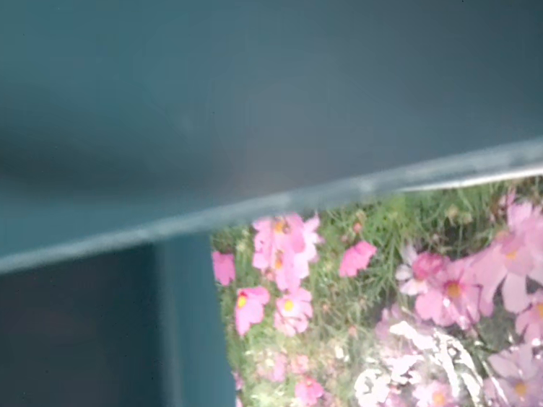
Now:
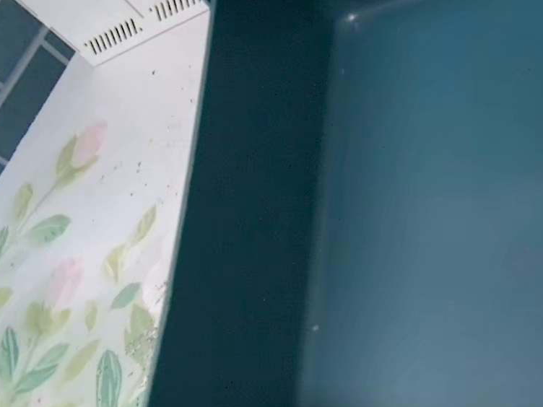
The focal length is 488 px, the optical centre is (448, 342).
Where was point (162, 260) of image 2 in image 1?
hidden
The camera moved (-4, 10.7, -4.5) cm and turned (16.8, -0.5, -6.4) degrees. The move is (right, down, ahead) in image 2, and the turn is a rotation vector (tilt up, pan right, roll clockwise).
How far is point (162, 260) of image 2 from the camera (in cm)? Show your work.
Same point in image 1: hidden, so can't triangulate
Estimated depth ~ 34.4 cm
